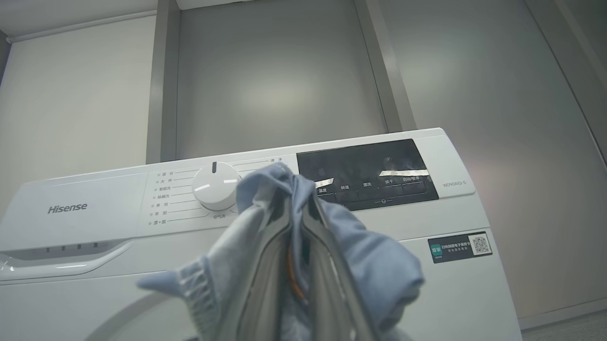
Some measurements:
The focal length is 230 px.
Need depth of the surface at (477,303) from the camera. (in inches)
8.4
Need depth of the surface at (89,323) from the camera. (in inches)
8.9
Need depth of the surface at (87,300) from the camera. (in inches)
9.1
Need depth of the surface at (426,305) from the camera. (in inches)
8.5
